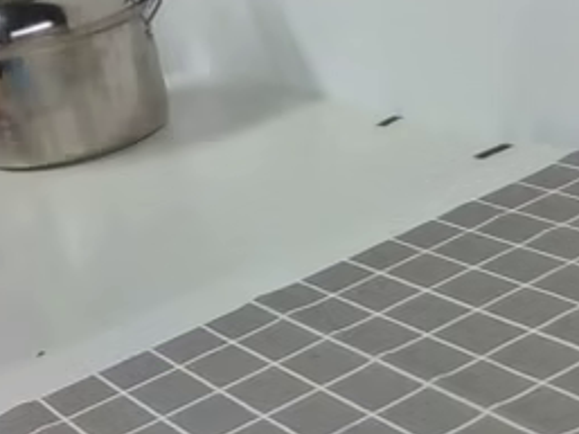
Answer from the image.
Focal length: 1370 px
Looking through the camera, the surface at (230,145) is about 4.3 ft away.
Of the surface at (185,385) and the surface at (145,12), the more distant from the viewpoint is the surface at (145,12).
The segment joining the surface at (102,19) and the surface at (145,12) has a length of 0.2 ft.
The surface at (102,19) appears at a camera distance of 4.5 ft.
The surface at (143,64) appears at a camera distance of 4.6 ft.
Measured point to point, the surface at (230,145) and the surface at (143,64) are 0.5 ft apart.
A straight line from the surface at (203,25) to the surface at (185,385) would be 2.7 ft long.
The photo places the surface at (244,91) at a depth of 4.9 ft.
